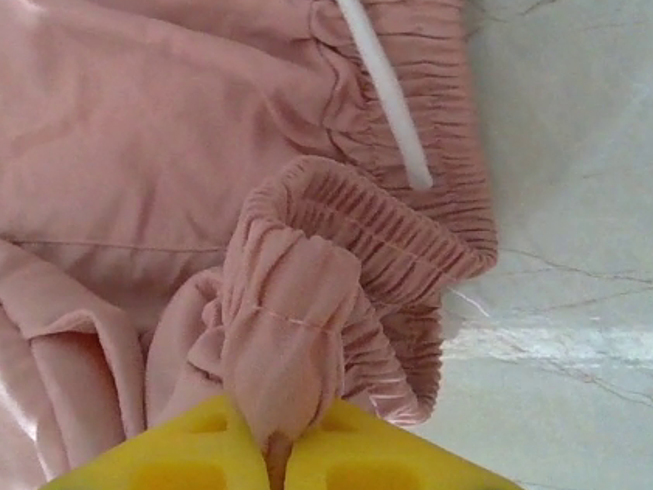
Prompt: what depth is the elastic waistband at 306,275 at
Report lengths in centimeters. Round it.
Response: 8 cm

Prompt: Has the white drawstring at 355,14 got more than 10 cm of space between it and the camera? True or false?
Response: true

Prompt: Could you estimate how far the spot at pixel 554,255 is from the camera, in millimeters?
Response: 182 mm

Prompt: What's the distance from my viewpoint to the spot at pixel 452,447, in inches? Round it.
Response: 9 in

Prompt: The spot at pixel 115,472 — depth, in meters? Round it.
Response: 0.07 m

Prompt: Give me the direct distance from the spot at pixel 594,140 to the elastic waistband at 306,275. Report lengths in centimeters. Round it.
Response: 12 cm

